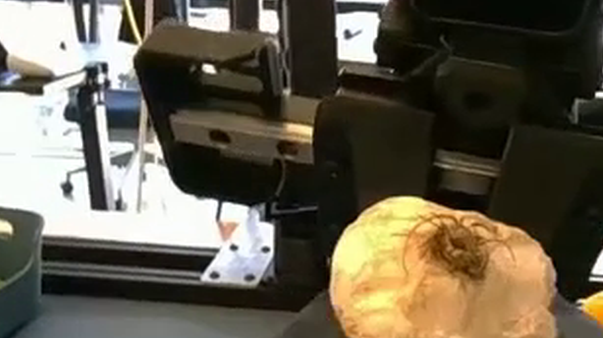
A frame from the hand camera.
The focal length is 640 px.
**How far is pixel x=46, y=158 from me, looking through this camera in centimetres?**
I'd estimate 330.2 cm.

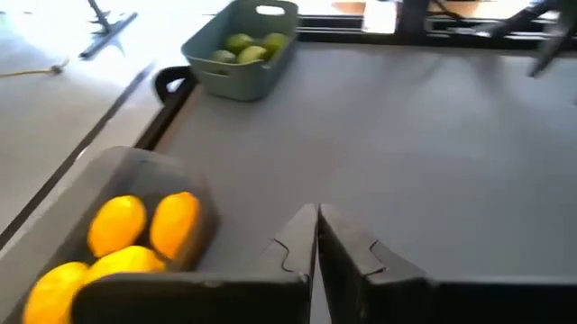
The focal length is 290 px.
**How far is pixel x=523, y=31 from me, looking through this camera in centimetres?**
I'd estimate 48.5 cm.

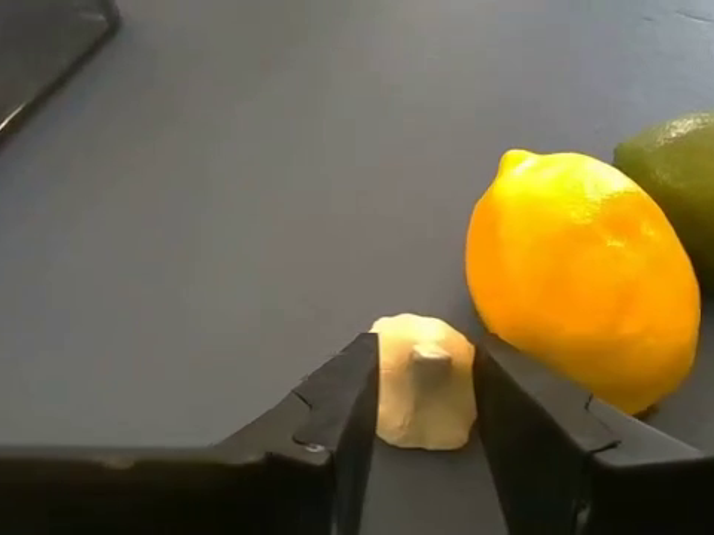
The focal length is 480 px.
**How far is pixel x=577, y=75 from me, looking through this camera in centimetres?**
I'd estimate 19.8 cm.

